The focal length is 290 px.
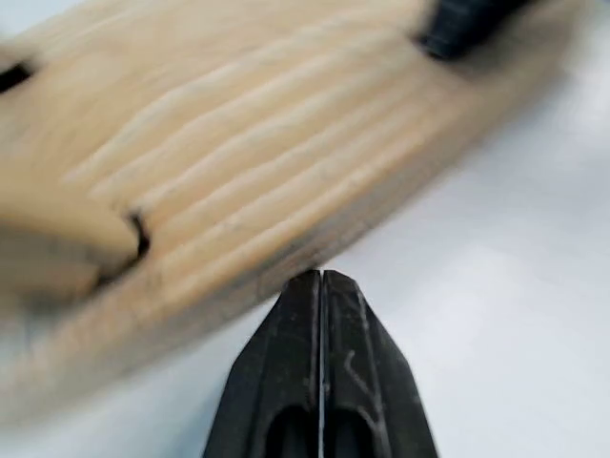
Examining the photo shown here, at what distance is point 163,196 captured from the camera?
86 millimetres

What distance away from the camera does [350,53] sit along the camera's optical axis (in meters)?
0.108

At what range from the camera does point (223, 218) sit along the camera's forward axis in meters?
0.081

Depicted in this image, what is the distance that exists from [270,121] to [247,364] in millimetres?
77

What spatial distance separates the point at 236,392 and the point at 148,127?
92mm

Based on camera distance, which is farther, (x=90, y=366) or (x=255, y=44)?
(x=255, y=44)

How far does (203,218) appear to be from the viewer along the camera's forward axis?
8.1cm

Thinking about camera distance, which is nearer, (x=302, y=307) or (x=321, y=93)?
(x=302, y=307)

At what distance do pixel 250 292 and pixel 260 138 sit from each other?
0.050 m

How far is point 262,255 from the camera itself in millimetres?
76

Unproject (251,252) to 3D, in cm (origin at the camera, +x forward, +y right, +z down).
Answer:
(7.6, -1.7, 0.0)

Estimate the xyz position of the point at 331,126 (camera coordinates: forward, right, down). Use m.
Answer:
(0.094, 0.006, -0.041)

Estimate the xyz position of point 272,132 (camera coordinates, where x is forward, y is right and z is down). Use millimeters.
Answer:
(95, -14, -39)

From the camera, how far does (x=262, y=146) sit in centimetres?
9.2

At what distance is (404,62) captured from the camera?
105 mm

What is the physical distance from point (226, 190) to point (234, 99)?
40 millimetres

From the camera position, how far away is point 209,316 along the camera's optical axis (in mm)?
77

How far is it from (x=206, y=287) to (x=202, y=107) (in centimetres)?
6.7

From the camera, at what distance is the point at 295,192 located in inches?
3.30
